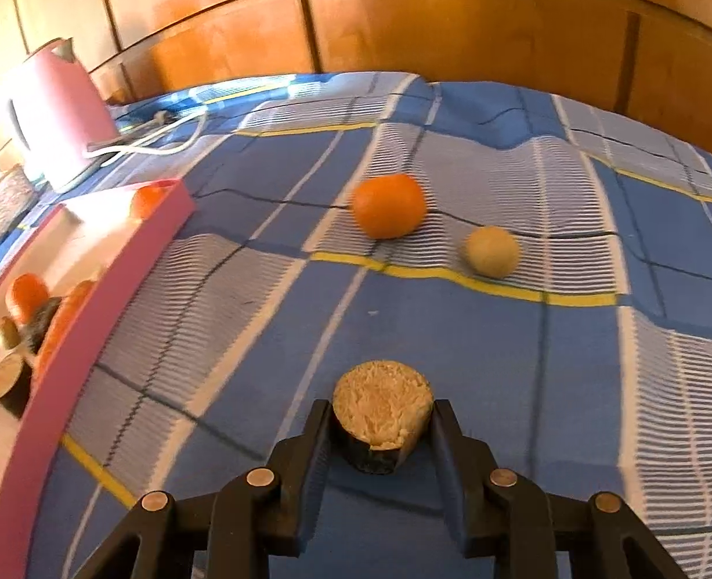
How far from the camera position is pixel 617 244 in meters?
0.156

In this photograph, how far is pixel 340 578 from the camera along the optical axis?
88 mm

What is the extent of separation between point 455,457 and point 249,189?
242 millimetres

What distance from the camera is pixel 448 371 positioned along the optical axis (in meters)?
0.139

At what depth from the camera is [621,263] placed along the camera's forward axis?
0.489 ft

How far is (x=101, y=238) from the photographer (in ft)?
0.833

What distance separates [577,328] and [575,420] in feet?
0.151

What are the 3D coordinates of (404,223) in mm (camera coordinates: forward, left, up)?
(186, -25, 35)

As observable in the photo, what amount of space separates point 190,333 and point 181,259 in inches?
2.69

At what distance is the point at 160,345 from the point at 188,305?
28mm

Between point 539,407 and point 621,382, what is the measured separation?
42mm

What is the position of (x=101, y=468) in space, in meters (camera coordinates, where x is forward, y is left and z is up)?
(0.120, 0.122, -0.080)

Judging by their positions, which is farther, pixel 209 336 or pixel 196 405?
pixel 209 336

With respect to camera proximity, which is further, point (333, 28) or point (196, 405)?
point (333, 28)

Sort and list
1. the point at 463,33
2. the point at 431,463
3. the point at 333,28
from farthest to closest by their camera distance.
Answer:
the point at 333,28
the point at 463,33
the point at 431,463

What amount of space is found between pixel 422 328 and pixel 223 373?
0.303 feet

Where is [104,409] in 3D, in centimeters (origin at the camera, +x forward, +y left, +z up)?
(14.2, 13.0, -5.8)

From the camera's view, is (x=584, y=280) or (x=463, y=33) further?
(x=463, y=33)

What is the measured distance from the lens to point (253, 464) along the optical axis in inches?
4.71

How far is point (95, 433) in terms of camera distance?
13.3 cm

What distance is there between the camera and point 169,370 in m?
0.155

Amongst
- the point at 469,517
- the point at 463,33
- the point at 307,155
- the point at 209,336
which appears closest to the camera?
the point at 469,517

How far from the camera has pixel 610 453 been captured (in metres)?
0.099
